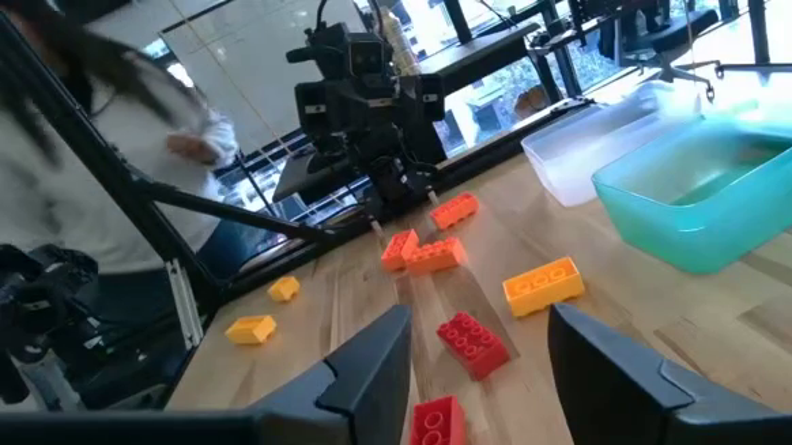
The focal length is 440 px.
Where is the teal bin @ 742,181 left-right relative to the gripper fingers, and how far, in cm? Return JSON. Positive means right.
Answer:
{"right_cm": 19.1}
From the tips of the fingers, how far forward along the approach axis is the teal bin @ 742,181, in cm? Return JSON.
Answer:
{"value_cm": 19.8}
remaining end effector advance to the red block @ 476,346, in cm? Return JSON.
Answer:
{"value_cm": 20.2}
